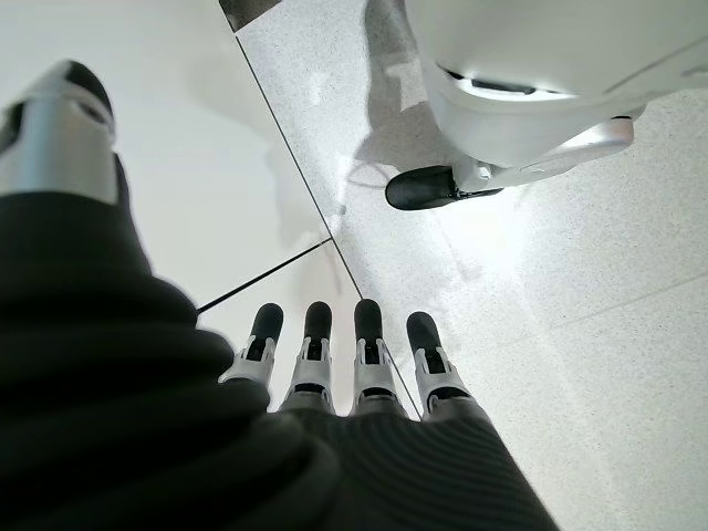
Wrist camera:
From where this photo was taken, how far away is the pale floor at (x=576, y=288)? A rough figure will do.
57 cm.
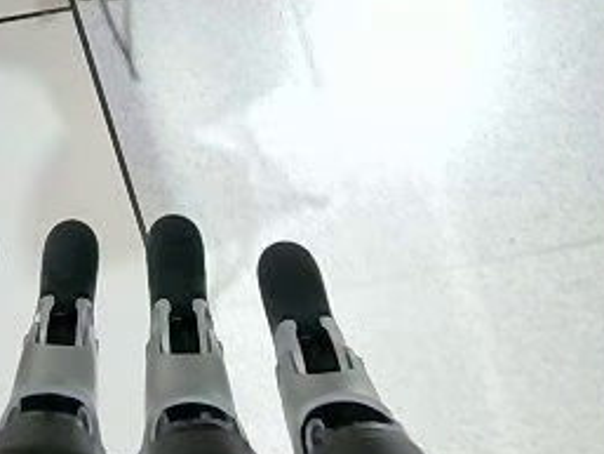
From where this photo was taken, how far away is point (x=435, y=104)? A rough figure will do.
64 cm.
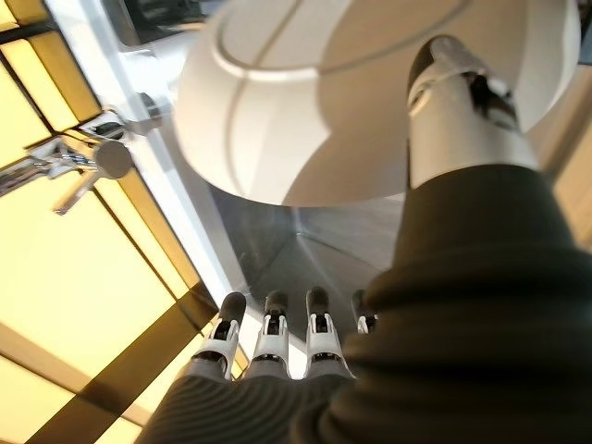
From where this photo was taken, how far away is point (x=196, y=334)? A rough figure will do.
64 cm.
